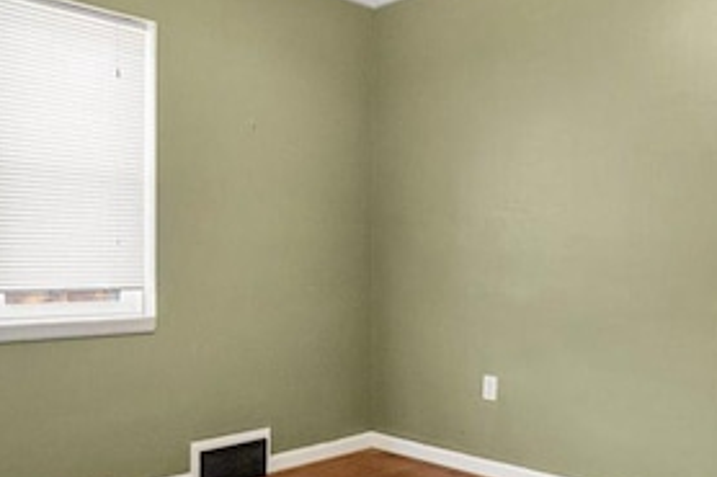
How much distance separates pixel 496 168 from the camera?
3.65m

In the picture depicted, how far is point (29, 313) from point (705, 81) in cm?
289

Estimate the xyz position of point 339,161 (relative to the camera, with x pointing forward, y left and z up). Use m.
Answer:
(3.97, 0.13, 0.43)

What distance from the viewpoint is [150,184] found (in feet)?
10.1

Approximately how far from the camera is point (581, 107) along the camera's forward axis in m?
3.36

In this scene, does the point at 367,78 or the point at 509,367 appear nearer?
the point at 509,367

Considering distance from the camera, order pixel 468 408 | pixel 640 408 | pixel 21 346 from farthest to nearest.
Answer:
pixel 468 408 → pixel 640 408 → pixel 21 346

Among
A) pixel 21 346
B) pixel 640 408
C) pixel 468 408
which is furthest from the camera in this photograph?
pixel 468 408

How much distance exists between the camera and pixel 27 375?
2606mm

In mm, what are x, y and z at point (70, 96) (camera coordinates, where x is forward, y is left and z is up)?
(2819, 1213, 589)

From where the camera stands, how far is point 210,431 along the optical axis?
3.24m

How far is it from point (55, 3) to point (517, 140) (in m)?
2.22

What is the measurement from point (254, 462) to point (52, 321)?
127 centimetres

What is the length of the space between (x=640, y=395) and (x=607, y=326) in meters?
0.33

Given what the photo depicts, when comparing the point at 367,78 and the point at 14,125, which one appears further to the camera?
the point at 367,78

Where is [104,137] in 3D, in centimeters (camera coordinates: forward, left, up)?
(293, 111, 43)

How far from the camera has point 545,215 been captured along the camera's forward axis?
346cm

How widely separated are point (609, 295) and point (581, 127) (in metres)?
0.78

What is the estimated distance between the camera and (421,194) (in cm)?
393

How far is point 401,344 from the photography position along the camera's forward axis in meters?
3.98

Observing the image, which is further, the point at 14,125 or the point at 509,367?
the point at 509,367

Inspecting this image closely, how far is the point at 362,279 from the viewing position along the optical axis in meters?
4.09

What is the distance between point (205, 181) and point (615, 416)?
2146 millimetres
